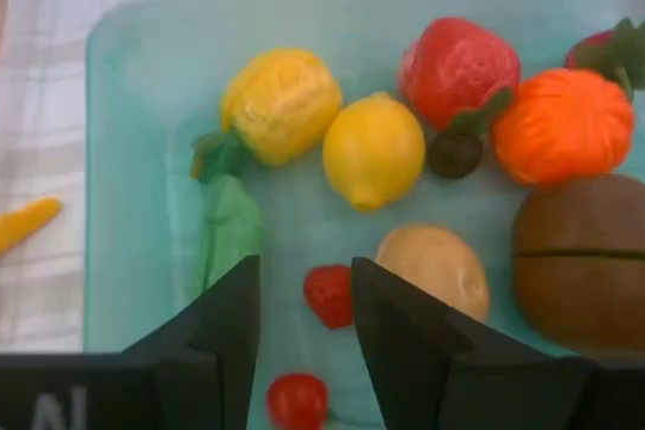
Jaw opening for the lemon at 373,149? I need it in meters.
0.045 m.
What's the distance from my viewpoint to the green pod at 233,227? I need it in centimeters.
16.1 cm.
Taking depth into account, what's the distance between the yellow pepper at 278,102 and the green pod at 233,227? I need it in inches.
2.3 in.
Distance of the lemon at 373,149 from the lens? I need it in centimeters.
15.8 cm.
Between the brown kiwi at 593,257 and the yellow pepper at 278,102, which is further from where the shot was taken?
The yellow pepper.
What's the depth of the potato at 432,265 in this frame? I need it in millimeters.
141 mm.
